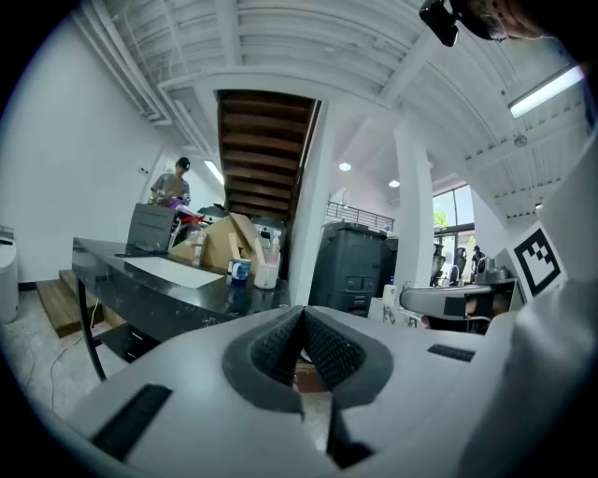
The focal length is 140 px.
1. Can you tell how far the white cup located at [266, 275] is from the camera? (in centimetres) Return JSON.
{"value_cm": 51.5}
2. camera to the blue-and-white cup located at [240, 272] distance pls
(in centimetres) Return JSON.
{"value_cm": 51.8}
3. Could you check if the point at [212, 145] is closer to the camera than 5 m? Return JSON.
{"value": true}
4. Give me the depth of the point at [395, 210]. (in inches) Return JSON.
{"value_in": 129.4}
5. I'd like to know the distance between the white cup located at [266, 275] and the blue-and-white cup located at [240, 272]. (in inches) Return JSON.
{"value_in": 4.2}
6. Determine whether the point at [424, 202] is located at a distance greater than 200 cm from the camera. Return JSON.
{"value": false}
